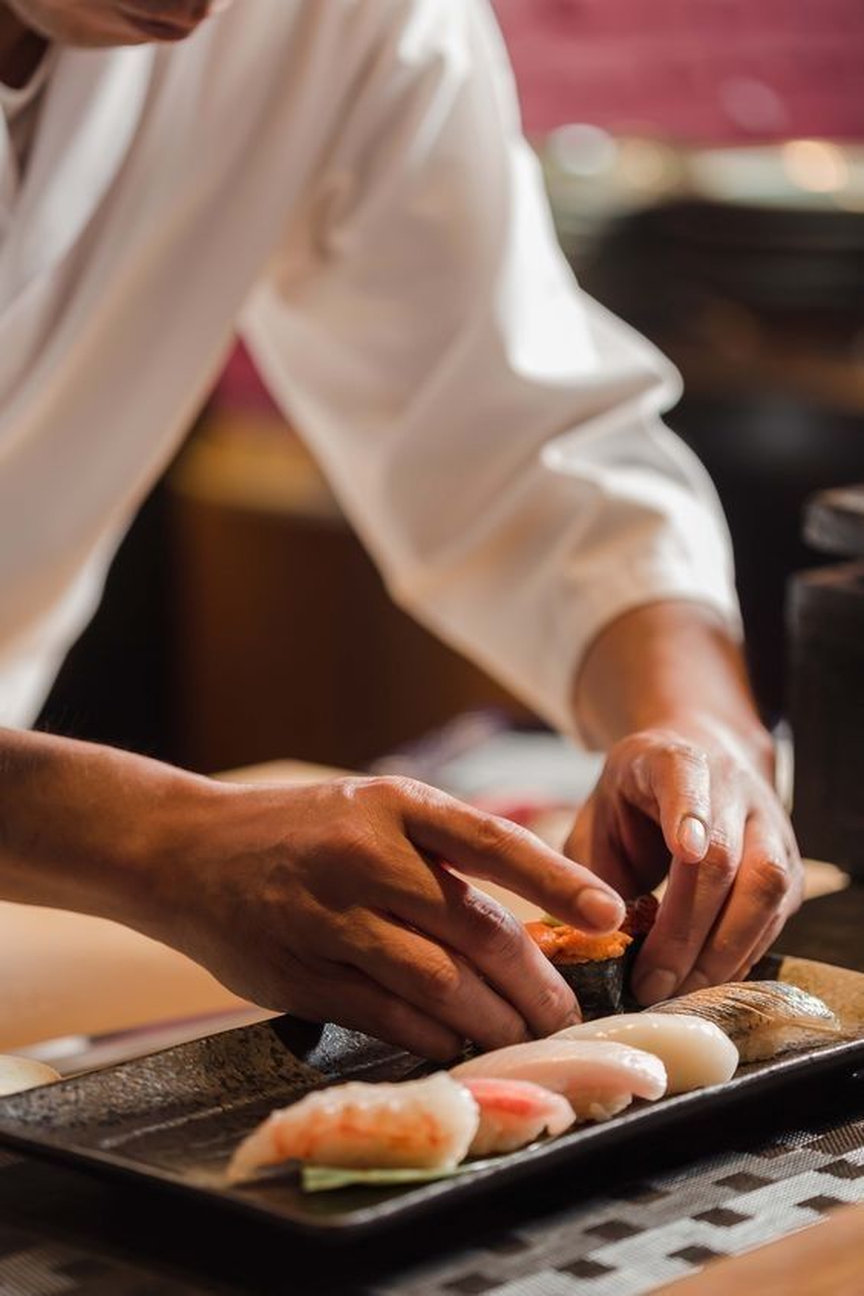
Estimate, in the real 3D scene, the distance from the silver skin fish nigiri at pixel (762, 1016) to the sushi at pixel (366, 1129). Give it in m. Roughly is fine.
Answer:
0.17 metres.
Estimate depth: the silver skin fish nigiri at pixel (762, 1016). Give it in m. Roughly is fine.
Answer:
1.03 metres.
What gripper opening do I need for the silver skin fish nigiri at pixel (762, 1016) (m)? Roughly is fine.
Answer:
0.03 metres.
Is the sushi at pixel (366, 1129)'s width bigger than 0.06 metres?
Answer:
Nope.
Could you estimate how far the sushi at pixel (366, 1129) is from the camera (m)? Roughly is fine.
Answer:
0.92 metres.
